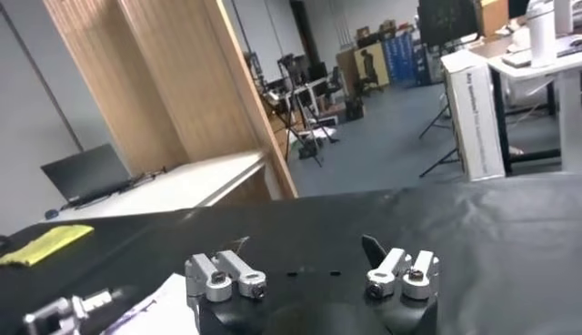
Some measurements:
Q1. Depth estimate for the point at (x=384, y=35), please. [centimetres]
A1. 621.2 centimetres

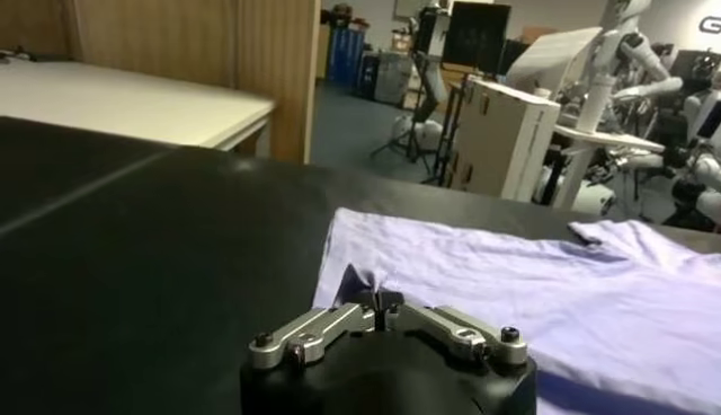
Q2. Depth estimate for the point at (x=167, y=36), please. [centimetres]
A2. 125.0 centimetres

